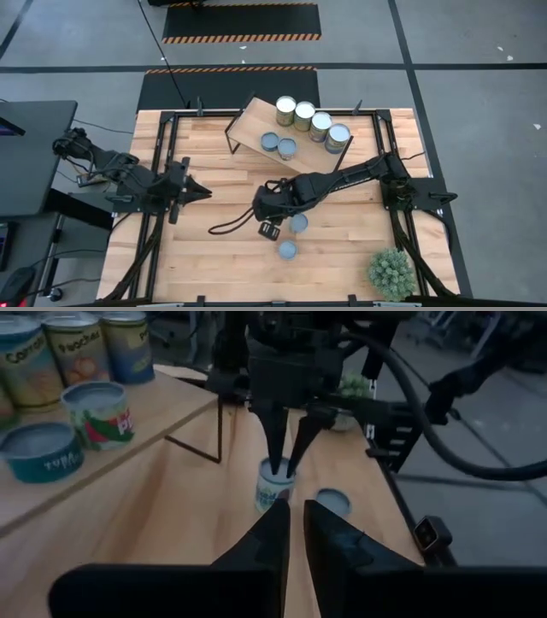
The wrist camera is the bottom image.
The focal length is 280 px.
the upright can at (275, 488) left or right of hand: Left
end effector approach offset of the upright can at (275, 488): 29.2 cm
